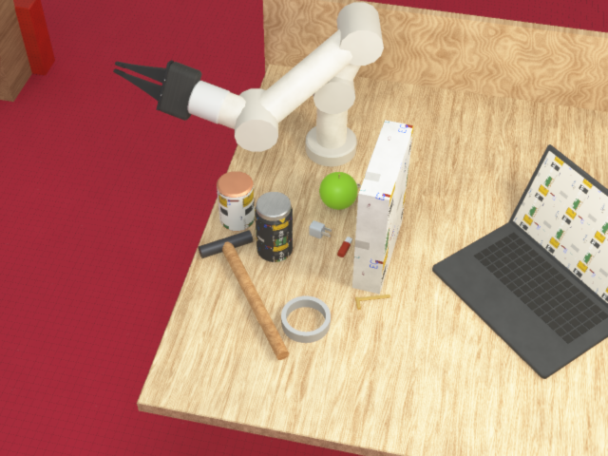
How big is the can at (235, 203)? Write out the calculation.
Physical size ≈ 12.4 cm
Edges: (234, 171), (237, 230)
Apparent size = sqrt((237 - 234)^2 + (230 - 171)^2) = 59 px
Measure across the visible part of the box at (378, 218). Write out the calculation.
Physical size ≈ 33.2 cm
Edges: (370, 290), (390, 122)
Apparent size = sqrt((390 - 370)^2 + (290 - 122)^2) = 169 px
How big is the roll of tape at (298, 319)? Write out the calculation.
Physical size ≈ 9.2 cm
Edges: (281, 319), (330, 319)
Apparent size = 330 - 281 = 49 px
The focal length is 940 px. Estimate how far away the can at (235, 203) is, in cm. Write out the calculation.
Distance from the camera = focal length * physical size / apparent size = 940 * 12.4 / 59 = 197.6 cm
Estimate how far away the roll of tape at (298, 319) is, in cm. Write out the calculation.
Distance from the camera = focal length * physical size / apparent size = 940 * 9.2 / 49 = 176.5 cm
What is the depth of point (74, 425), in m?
2.383
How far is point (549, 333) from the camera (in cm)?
177.0
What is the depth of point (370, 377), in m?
1.717
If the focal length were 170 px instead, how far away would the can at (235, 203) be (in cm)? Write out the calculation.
Distance from the camera = focal length * physical size / apparent size = 170 * 12.4 / 59 = 35.7 cm
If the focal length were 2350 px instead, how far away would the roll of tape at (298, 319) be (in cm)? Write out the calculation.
Distance from the camera = focal length * physical size / apparent size = 2350 * 9.2 / 49 = 441.2 cm
